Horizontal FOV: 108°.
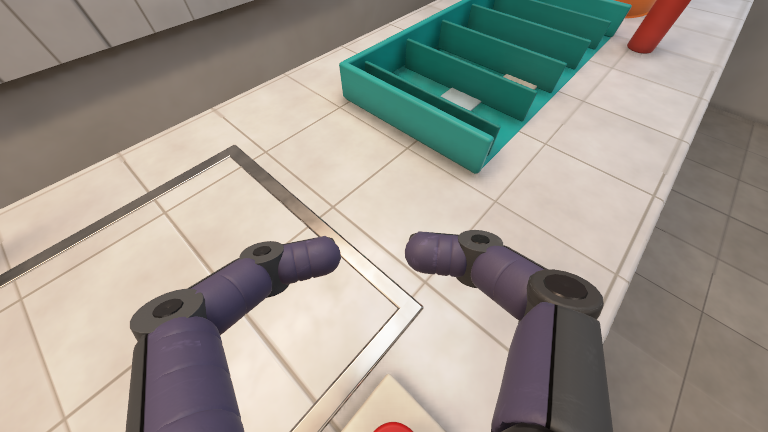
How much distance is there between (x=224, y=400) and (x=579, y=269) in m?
0.434

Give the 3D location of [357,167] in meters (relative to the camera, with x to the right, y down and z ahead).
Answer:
(-0.045, -0.083, 0.482)

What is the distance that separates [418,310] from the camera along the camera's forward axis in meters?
0.343

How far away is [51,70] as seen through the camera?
84.4cm

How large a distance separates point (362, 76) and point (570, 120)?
0.415 meters

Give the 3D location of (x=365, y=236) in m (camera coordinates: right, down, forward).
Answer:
(-0.027, 0.030, 0.405)

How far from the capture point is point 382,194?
44.8cm

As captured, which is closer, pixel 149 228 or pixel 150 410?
pixel 150 410

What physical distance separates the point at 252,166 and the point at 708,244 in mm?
2116

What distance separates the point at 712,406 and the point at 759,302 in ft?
1.991

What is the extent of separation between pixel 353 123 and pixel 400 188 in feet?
0.611

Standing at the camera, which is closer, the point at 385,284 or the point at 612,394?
the point at 385,284

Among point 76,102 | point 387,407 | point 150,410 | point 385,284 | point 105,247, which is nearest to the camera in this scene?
point 150,410

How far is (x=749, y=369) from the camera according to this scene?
1.112 metres

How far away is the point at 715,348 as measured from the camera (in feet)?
3.791

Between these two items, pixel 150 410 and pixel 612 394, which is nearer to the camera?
pixel 150 410

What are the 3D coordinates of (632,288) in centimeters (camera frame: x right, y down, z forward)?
(114.9, 33.5, 129.9)

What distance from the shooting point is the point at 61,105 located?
2.952ft

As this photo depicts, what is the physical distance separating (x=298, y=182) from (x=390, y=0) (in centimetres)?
169.6

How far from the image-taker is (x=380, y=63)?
0.601 m

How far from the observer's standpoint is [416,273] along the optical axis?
37.2 cm

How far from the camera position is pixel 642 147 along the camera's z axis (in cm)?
51.1

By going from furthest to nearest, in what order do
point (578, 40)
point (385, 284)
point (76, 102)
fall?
point (76, 102), point (578, 40), point (385, 284)
